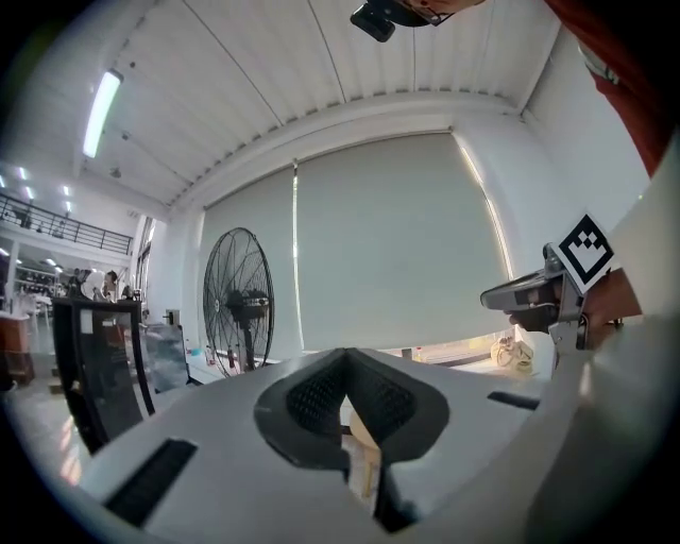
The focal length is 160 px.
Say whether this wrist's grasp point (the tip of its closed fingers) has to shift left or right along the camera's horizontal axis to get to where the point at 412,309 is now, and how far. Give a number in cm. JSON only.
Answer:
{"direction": "right", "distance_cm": 50.5}

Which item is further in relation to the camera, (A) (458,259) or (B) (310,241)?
(B) (310,241)

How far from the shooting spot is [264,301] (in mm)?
795

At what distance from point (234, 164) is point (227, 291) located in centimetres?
180.9

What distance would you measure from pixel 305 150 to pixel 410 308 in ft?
6.109

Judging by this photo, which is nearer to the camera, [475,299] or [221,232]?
[475,299]

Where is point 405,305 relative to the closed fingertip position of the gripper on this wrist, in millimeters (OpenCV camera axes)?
(453, 199, 994)

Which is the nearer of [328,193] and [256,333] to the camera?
[256,333]

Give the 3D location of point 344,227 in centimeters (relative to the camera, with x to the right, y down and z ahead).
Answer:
(2.7, -36.0, 132.2)

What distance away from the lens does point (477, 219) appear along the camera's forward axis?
1043 millimetres

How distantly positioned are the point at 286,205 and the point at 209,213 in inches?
59.61

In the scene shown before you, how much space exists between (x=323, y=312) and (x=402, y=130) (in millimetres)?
1930

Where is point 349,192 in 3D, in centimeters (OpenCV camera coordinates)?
(6.8, -70.4, 136.7)

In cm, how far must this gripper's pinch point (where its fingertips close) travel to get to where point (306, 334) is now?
128.2

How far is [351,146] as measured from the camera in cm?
145.2

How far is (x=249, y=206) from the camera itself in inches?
66.75

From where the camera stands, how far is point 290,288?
136.6cm

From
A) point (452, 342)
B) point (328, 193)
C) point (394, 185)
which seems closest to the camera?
point (452, 342)

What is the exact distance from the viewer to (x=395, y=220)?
3.998ft

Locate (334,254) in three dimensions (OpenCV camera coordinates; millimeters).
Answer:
(-60, -133, 1308)

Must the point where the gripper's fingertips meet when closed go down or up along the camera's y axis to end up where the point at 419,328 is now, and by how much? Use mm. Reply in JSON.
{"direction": "down", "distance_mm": 365}

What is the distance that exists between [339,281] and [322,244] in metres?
0.347

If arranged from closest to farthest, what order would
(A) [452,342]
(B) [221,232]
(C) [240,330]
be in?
1. (C) [240,330]
2. (A) [452,342]
3. (B) [221,232]

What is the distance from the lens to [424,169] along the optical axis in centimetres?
121.7

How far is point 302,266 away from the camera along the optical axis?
137.0 centimetres

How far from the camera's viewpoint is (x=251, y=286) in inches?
30.62

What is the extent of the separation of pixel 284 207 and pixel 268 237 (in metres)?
0.346
